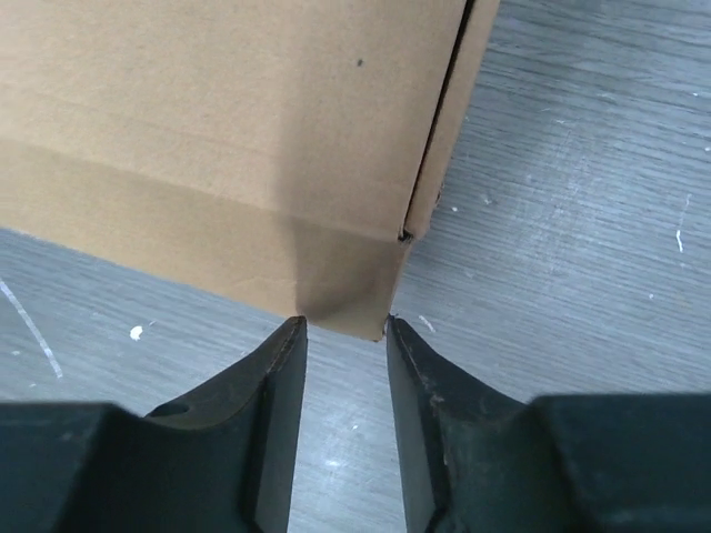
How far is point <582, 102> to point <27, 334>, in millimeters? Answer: 299 mm
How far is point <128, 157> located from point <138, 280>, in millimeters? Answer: 102 mm
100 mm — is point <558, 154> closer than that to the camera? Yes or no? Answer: No
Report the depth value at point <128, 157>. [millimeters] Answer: 129 mm
